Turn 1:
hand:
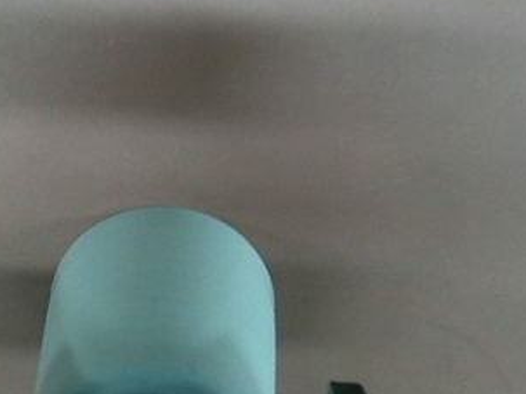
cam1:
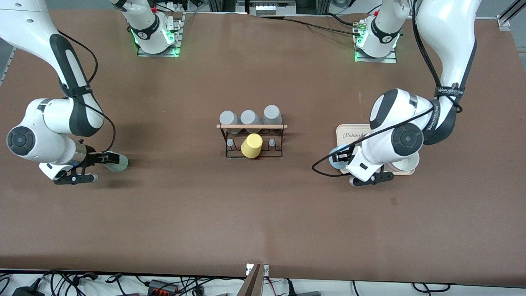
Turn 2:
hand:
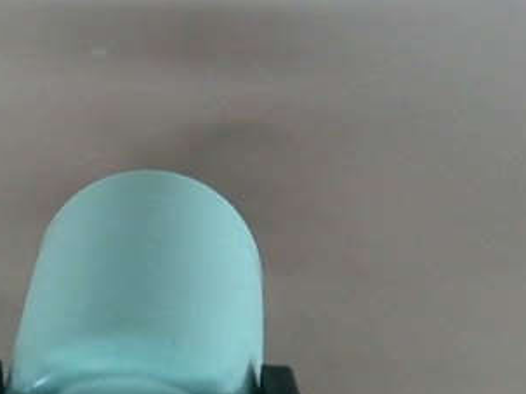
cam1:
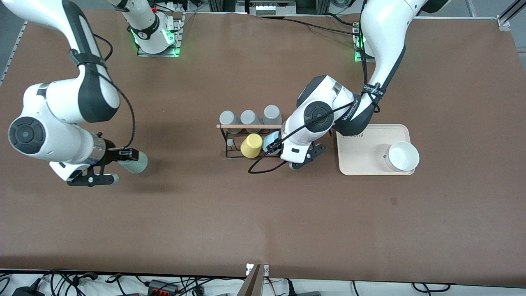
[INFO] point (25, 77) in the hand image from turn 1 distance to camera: 20 cm.
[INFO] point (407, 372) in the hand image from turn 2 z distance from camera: 42 cm.
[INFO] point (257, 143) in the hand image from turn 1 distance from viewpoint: 21 cm.
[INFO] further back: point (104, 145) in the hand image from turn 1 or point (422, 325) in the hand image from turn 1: Point (422, 325) in the hand image from turn 1.
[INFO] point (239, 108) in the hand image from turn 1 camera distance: 21 cm.
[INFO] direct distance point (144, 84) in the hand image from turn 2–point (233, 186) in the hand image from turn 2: 7 cm.
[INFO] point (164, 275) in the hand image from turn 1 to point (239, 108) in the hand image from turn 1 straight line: 6 cm.
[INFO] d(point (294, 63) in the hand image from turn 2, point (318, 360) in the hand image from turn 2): 18 cm.
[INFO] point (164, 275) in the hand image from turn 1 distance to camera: 18 cm.
